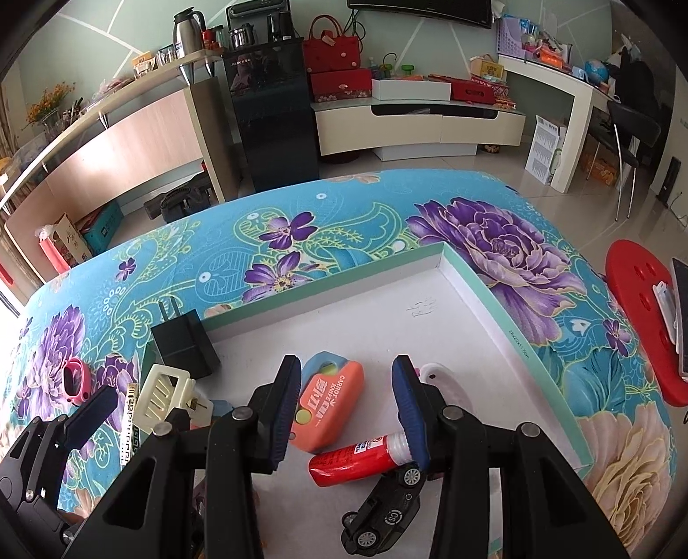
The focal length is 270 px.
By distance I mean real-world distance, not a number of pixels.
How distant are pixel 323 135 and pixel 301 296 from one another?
3.696 ft

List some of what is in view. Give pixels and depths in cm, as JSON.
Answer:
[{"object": "black toy car", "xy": [385, 506], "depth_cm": 10.3}, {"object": "orange-and-blue carrot knife", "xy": [328, 407], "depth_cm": 15.5}, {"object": "red tube", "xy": [358, 460], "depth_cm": 12.1}, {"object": "black charger", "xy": [184, 345], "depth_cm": 17.3}]

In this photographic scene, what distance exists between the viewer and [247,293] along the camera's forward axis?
9.96 inches

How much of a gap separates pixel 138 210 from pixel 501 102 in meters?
2.397

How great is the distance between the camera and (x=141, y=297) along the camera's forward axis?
0.851 ft

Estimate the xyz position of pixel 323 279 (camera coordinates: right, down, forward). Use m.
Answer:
(-0.017, 0.000, 0.219)

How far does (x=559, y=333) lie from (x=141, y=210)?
6.324ft

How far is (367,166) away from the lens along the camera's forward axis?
1330 mm

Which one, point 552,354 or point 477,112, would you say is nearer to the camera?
point 552,354

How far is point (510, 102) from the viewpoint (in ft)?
3.933

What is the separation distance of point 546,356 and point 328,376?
0.597ft

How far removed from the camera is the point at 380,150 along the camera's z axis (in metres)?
1.320

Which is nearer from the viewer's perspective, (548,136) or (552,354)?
(552,354)

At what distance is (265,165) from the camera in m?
1.131

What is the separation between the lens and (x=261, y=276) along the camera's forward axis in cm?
26.6

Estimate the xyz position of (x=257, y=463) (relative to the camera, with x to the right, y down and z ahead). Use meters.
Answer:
(-0.025, 0.053, 0.062)

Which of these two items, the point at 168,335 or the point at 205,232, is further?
the point at 205,232

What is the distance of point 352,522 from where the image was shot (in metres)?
0.107
